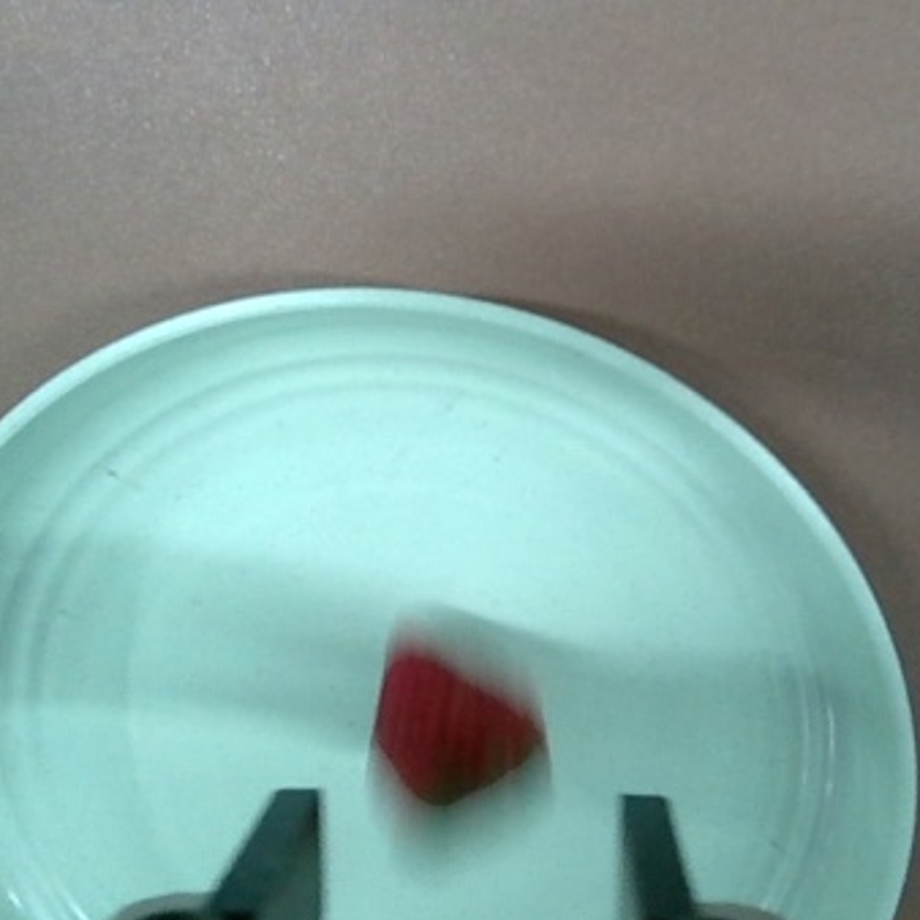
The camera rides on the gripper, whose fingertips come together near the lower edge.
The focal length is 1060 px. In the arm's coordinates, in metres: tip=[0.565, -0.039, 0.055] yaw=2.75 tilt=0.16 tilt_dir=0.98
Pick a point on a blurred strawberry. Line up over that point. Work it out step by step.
Blurred strawberry: pixel (453, 725)
Going straight down, the gripper lands at: (486, 764)
Offset right in the image ≈ -0.006 m
Offset up in the image ≈ 0.007 m
Image right, in the arm's axes = (cos(yaw), sin(yaw)) = (cos(2.75), sin(2.75)) = (-0.924, 0.382)
Image up, in the arm's axes = (-sin(yaw), cos(yaw)) = (-0.382, -0.924)
Move = offset right · image right + offset up · image up = -0.006 · (-0.924, 0.382) + 0.007 · (-0.382, -0.924) = (0.003, -0.009) m
New position = tip + move = (0.565, -0.039) + (0.003, -0.009) = (0.568, -0.048) m
Length of the move = √(0.003² + (-0.009)²) = 0.009 m
Already lined up (within 0.02 m)? 0.009 < 0.02, so yes
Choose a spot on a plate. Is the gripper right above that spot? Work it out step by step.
Plate: pixel (172, 534)
Going straight down, the gripper lands at: (486, 764)
Offset right in the image ≈ -0.062 m
Offset up in the image ≈ 0.042 m
Image right, in the arm's axes = (cos(yaw), sin(yaw)) = (cos(2.75), sin(2.75)) = (-0.924, 0.382)
Image up, in the arm's axes = (-sin(yaw), cos(yaw)) = (-0.382, -0.924)
Move = offset right · image right + offset up · image up = -0.062 · (-0.924, 0.382) + 0.042 · (-0.382, -0.924) = (0.041, -0.062) m
New position = tip + move = (0.565, -0.039) + (0.041, -0.062) = (0.606, -0.101) m
Length of the move = √(0.041² + (-0.062)²) = 0.074 m
Lined up (within 0.02 m)? 0.074 ≥ 0.02, so no
